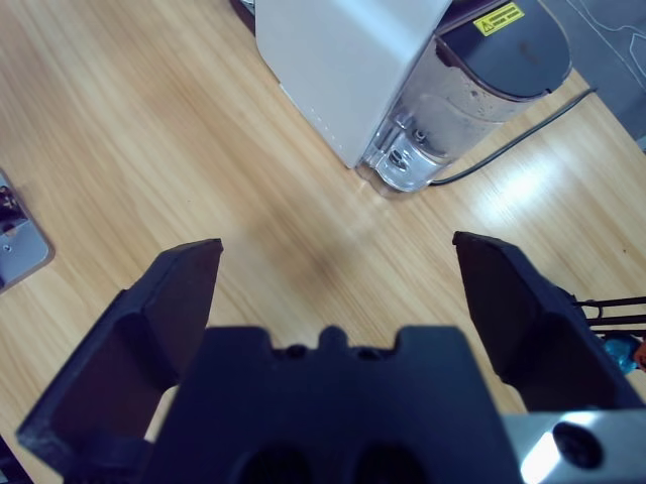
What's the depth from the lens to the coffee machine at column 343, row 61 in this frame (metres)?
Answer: ~0.235 m
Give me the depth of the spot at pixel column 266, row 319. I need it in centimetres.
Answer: ~27.9 cm
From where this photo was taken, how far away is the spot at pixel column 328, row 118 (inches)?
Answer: ~11.8 in
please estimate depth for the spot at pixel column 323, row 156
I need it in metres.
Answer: ~0.328 m
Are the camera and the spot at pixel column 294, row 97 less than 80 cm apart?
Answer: yes
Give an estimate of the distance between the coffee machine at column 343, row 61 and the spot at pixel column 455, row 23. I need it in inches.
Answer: ~3.4 in
